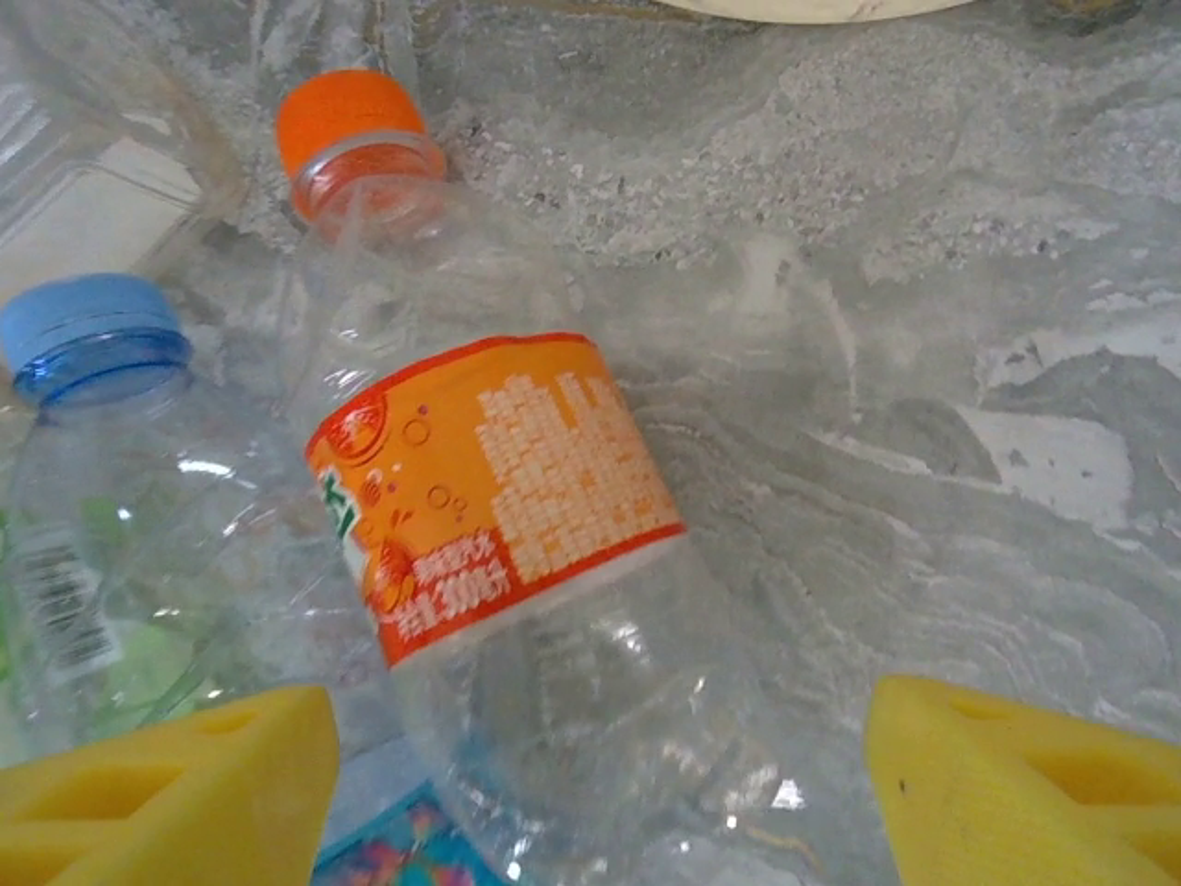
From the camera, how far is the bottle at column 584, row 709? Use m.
Roughly 0.110 meters
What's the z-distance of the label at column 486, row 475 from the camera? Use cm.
Roughly 11.1 centimeters
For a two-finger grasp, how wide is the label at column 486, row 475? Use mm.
Roughly 53 millimeters
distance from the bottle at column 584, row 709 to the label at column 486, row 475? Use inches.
Roughly 1.5 inches
